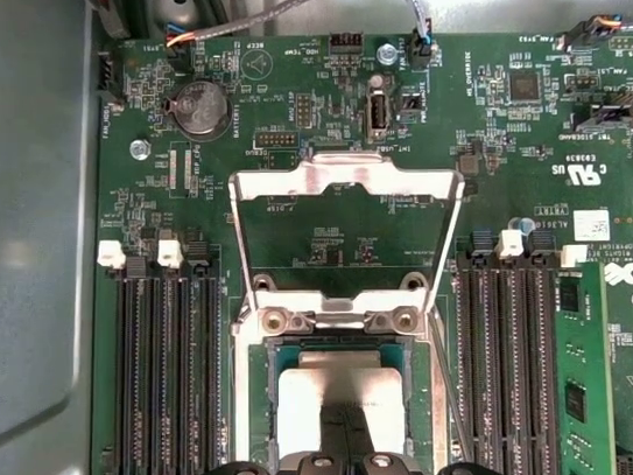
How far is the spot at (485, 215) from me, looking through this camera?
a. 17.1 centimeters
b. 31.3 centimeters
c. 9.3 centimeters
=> a.
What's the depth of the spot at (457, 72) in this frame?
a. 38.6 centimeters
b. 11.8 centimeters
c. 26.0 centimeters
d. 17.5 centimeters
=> d.
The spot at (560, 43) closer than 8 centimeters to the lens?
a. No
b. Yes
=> a.
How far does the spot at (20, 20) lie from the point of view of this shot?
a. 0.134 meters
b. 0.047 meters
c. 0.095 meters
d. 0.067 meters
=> a.
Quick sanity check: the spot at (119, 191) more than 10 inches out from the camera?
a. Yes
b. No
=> b.
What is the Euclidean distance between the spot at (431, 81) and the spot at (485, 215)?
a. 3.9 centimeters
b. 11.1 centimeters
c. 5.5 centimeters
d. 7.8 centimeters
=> c.
